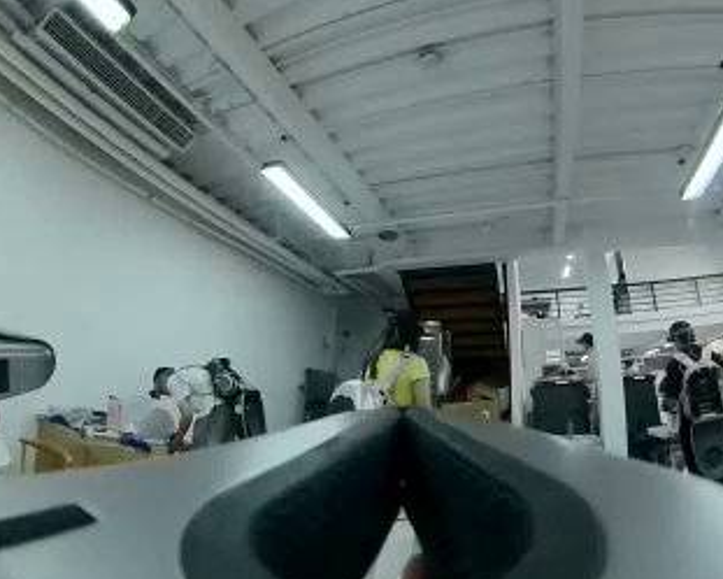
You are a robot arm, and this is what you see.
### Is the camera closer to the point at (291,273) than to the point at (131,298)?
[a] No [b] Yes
a

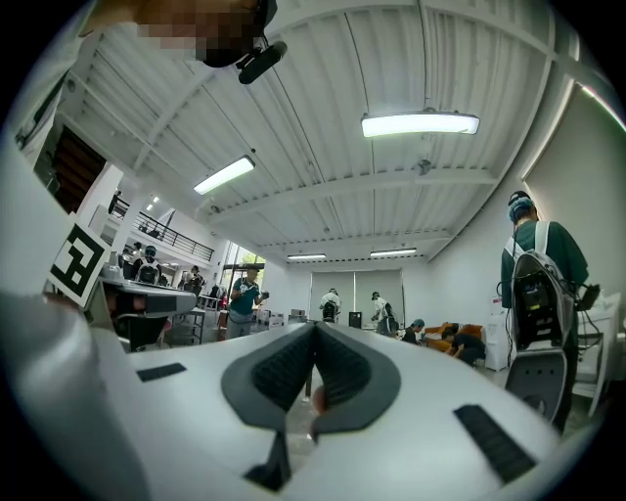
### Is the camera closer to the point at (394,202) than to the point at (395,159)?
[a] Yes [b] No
b

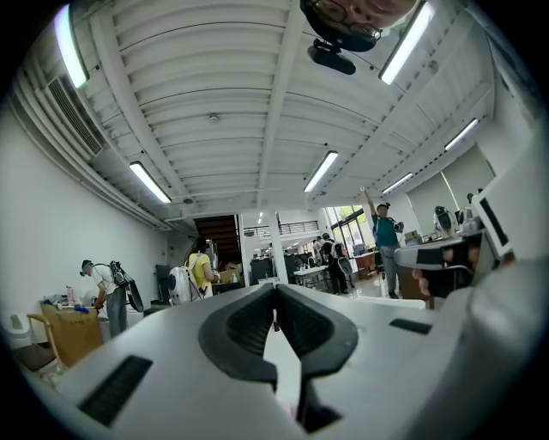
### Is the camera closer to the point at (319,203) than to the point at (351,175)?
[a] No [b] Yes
a

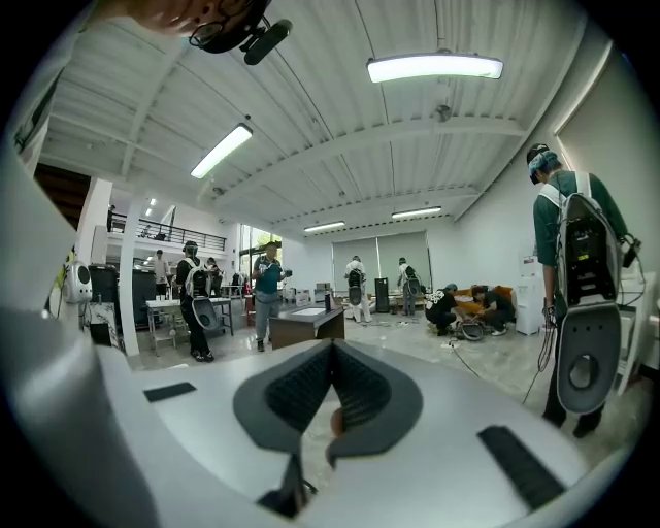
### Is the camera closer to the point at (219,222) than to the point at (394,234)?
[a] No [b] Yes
a

